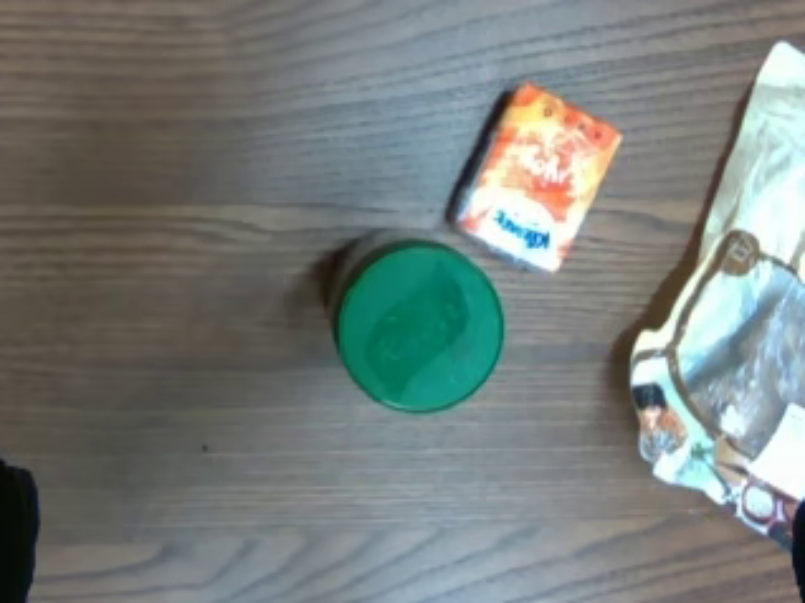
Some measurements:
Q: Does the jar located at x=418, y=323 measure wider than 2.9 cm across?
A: yes
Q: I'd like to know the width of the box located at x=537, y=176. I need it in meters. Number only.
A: 0.058
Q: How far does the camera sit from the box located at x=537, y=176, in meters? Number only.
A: 0.376
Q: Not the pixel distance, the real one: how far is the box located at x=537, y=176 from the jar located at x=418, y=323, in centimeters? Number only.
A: 9.9
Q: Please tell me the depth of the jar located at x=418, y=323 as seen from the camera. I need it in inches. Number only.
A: 12.5
